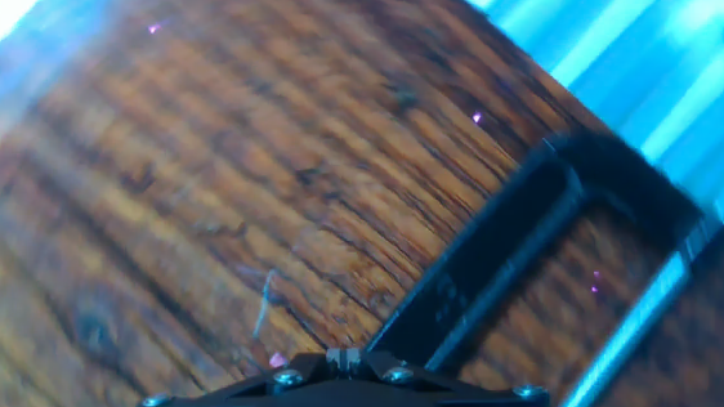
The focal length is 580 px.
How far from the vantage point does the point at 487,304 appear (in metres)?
0.39

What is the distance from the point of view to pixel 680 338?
39.5 centimetres

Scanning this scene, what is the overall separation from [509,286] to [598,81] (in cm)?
14.9

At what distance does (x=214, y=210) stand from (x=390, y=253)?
119 mm

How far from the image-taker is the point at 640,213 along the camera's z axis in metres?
0.38

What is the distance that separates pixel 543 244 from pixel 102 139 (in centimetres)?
29.6

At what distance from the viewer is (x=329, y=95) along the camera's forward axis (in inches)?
15.03

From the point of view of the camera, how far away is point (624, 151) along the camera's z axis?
38.2 centimetres

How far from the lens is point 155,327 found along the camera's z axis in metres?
0.38

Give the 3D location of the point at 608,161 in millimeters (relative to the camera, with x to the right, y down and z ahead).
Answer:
(158, -27, 376)

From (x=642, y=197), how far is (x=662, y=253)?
0.04m

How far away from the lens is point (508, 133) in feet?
1.27

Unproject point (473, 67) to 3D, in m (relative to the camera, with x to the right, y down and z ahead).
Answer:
(0.074, -0.090, 0.386)

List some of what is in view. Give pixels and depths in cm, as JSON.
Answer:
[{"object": "clamp", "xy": [494, 256], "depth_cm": 38.0}]

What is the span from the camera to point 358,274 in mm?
384
